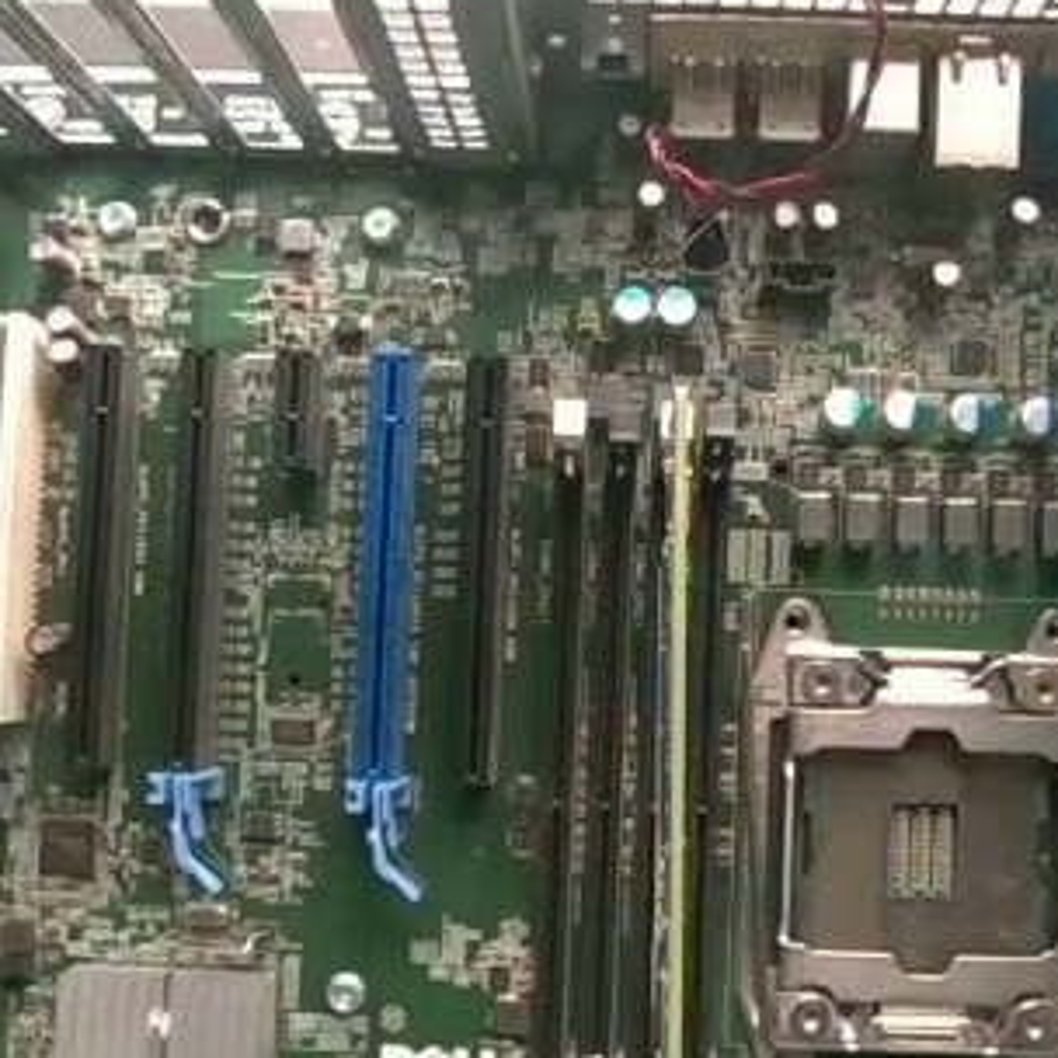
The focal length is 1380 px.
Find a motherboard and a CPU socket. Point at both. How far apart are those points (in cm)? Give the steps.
Motherboard: pixel (495, 638), depth ≈ 29.1 cm
CPU socket: pixel (913, 802), depth ≈ 29.1 cm
Gap across the image ≈ 9.5 cm
Depth gap = 29.1 − 29.1 = 0.0 cm
Distance = √(gap across the image² + depth gap²) = √(9.5² + 0.0²) = 9.5 cm
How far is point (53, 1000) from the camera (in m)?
0.293
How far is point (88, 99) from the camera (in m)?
0.275
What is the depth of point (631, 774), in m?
0.292
